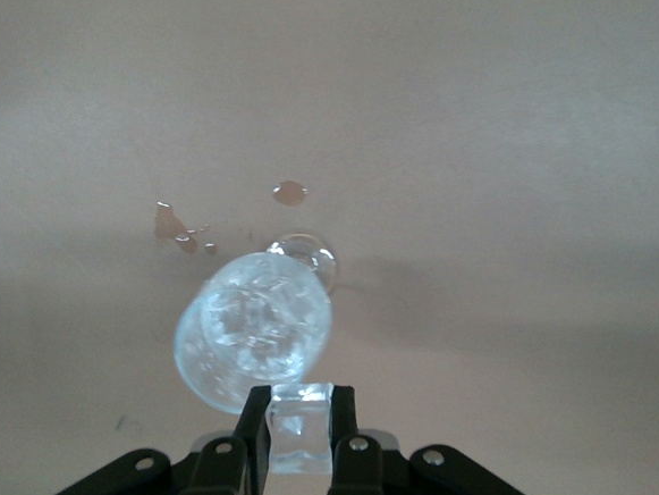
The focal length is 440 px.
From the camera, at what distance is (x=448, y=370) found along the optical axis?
15.77 inches

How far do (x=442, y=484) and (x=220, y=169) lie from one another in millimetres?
342

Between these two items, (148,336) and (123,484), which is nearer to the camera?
(123,484)

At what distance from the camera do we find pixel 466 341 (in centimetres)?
39.5

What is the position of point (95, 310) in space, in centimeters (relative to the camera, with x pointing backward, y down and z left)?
(-42.2, 6.1, 22.6)

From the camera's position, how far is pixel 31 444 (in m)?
0.450

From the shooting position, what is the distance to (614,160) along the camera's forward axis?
0.363 m

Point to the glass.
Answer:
(254, 337)

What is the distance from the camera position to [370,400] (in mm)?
411

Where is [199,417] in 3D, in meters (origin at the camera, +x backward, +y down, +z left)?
(-0.428, 0.167, 0.128)

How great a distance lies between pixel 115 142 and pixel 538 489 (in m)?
0.509

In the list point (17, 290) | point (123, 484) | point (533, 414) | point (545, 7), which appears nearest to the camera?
point (123, 484)

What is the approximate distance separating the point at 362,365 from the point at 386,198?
155 millimetres

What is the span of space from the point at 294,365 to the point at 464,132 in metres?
0.244

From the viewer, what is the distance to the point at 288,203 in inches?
15.42

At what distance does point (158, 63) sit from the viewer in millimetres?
385

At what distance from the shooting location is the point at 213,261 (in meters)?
0.404

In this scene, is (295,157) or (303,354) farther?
(295,157)
